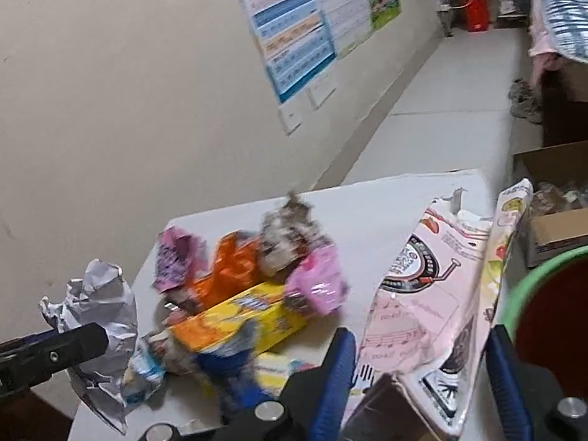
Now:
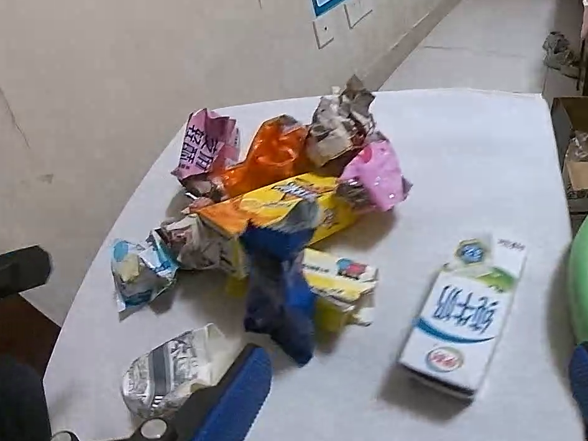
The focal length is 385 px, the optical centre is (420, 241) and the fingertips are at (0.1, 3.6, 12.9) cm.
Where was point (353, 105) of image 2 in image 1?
[294, 216]
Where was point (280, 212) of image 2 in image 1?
[234, 327]
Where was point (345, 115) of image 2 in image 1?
[288, 227]
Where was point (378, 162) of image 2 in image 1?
[319, 268]
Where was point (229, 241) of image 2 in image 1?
[193, 357]
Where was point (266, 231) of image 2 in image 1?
[211, 356]
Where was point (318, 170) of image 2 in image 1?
[271, 279]
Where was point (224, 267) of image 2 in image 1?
[195, 376]
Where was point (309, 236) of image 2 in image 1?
[248, 353]
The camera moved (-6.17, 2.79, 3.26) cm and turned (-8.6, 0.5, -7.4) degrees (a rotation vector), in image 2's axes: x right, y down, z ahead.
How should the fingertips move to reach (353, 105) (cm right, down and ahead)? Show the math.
In image 1: (294, 216)
Lens distortion: small
Without the rotation = (294, 216) rotated by (8.6, -0.5, 7.4) degrees = (295, 140)
Disparity in x = 295 - 353 = -58 px
Pixels from centre = 295 - 420 = -125 px
Depth = (focal length × move right - pixels from centre × move ahead) / disparity = (385 × (-6.17) - (-125) × 3.26) / (-58) = (-2375.45 - (-407.5)) / (-58) = -1967.95 / (-58) = 33.9 cm
Right of the camera ≈ -6.3 cm
Down from the camera ≈ -12.7 cm
From the fingertips = (right, down, depth) - fingertips = (-6.3, -12.7, 33.9) - (0.1, 3.6, 12.9) = (-6.4, -16.3, 21.0) cm
Would closing now pinch that exact spot? no
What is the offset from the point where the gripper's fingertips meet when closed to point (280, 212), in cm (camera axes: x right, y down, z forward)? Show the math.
In image 1: (234, 327)
Lens distortion: too large to triangulate
Estimated depth ≈ 26.7 cm
Right of the camera ≈ -10.2 cm
Down from the camera ≈ -2.1 cm
From the fingertips = (right, down, depth) - fingertips = (-10.2, -2.1, 26.7) - (0.1, 3.6, 12.9) = (-10.3, -5.7, 13.8) cm
Would closing now pinch that exact spot? no
